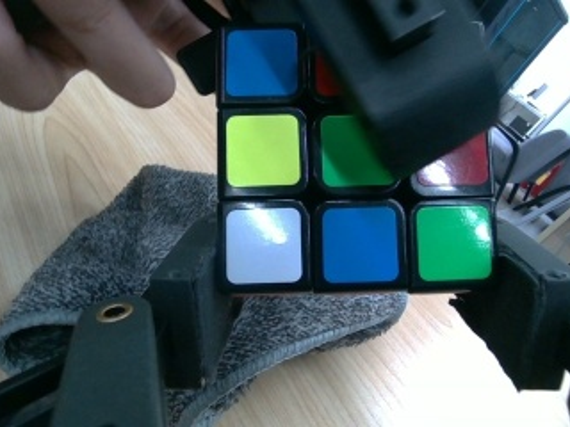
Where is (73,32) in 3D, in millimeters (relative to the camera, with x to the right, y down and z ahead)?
(-59, -51, 113)

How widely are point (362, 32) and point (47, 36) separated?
0.345 ft

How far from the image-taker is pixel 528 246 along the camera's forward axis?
7.7cm

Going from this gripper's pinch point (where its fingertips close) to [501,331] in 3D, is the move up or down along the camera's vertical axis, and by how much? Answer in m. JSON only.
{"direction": "down", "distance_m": 0.018}

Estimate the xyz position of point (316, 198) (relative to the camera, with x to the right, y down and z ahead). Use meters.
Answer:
(0.007, -0.003, 0.080)

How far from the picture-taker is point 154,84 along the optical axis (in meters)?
0.132

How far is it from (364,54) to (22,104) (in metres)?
0.113

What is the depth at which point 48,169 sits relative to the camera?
9.19 inches

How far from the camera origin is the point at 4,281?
175 millimetres

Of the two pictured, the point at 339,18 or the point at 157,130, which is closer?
the point at 339,18

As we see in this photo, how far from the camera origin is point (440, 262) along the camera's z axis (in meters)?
0.076

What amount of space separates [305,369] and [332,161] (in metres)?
0.164

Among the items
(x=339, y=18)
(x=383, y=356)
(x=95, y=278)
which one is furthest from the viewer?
(x=383, y=356)

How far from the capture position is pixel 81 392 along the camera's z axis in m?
0.051

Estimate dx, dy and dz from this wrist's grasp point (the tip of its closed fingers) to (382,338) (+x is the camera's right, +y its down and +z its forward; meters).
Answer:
(0.048, 0.079, 0.147)

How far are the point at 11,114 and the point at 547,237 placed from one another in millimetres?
1638

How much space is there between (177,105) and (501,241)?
0.334 metres

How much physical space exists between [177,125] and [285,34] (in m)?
0.272

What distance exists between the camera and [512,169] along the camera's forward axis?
2.846 m

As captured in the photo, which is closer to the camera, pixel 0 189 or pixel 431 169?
pixel 431 169

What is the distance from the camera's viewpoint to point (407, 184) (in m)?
0.079

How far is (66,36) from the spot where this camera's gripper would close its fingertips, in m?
0.100

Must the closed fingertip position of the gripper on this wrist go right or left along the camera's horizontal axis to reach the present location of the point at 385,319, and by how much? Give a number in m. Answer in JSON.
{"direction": "right", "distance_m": 0.032}

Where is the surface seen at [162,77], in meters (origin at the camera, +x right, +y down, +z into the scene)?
(-0.041, -0.046, 0.133)

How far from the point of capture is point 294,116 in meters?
0.081

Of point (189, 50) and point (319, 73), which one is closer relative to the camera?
point (319, 73)

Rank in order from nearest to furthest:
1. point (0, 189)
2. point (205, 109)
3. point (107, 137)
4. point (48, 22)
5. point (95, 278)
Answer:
point (48, 22)
point (95, 278)
point (0, 189)
point (107, 137)
point (205, 109)
